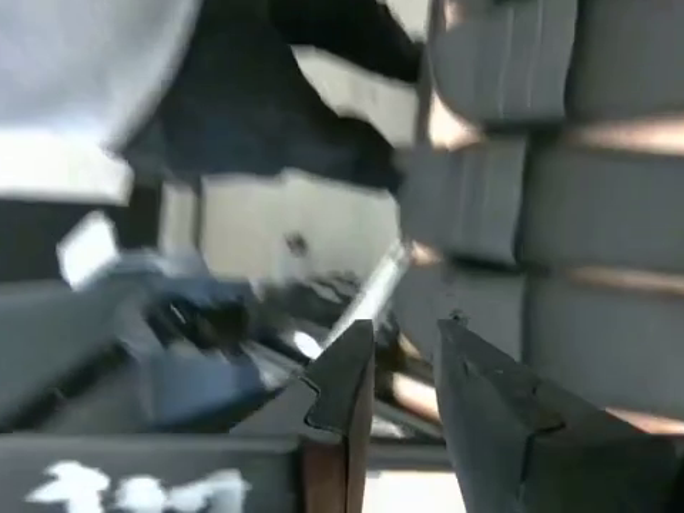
Estimate depth: the surface at [473, 44].
(A) 597 mm
(B) 1816 mm
(C) 1041 mm
(D) 342 mm
D
Guess how far the surface at [663, 389] is from the lens.
(A) 139 mm
(B) 291 mm
(C) 66 mm
(D) 609 mm
B
Estimate depth: the surface at [398, 321].
(A) 228 mm
(B) 816 mm
(C) 1544 mm
(D) 431 mm
D
Tell me the distance between the surface at [412, 483] and the surface at [630, 309].
(A) 129 mm
(B) 552 mm
(C) 267 mm
(D) 62 mm
C
Give the depth of the surface at [412, 483] relative to the camera.
(A) 264 mm
(B) 445 mm
B
